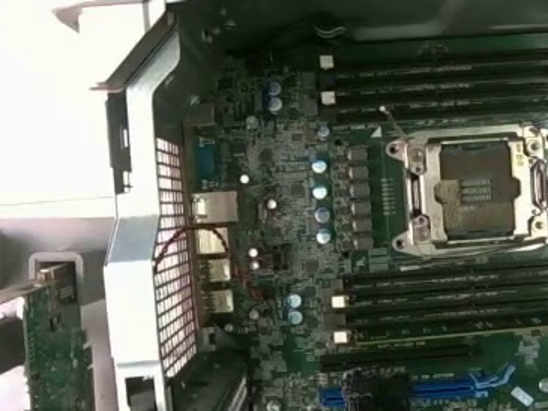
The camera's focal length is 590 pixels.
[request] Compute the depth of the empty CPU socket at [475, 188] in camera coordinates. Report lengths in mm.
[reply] 337
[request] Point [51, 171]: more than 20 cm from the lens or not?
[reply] Yes
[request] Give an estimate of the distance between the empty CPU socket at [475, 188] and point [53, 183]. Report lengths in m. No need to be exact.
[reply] 0.26
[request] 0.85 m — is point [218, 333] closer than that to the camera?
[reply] Yes
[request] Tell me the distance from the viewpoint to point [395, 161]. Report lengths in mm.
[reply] 343
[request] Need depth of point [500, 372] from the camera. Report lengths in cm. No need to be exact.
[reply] 34
